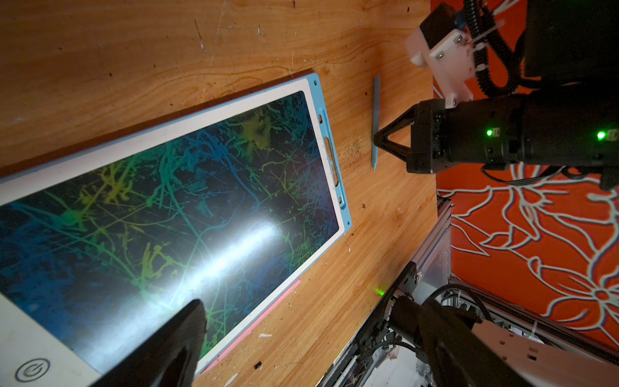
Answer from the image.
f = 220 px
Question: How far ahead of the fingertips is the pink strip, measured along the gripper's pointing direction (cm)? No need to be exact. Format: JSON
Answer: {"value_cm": 8}

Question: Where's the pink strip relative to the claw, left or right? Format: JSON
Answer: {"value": "left"}

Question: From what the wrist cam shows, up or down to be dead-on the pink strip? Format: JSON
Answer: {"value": "down"}

